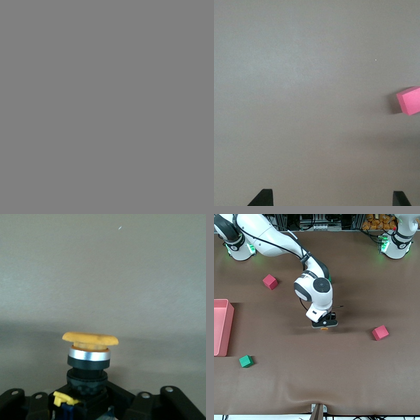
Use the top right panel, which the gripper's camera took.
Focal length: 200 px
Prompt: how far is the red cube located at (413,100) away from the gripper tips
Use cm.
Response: 43.5cm

